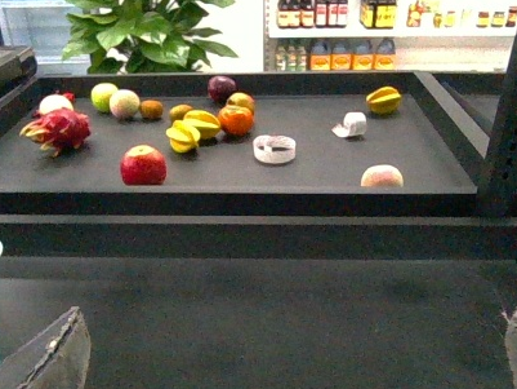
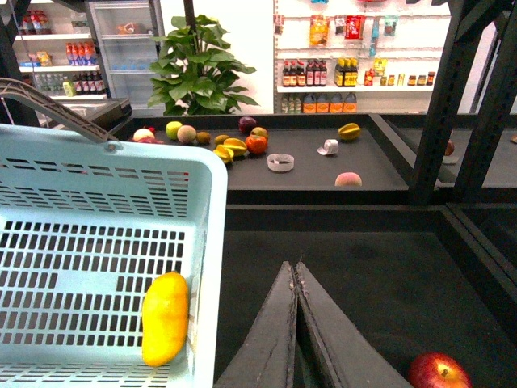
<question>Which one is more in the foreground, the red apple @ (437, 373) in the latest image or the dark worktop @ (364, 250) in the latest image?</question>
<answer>red apple</answer>
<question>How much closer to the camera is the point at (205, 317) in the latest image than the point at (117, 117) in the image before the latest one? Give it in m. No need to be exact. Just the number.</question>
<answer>1.1</answer>
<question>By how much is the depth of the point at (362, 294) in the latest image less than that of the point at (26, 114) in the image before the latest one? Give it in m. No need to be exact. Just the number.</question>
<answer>0.8</answer>
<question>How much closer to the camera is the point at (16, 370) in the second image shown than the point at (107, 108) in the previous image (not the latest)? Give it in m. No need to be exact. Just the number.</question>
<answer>1.0</answer>
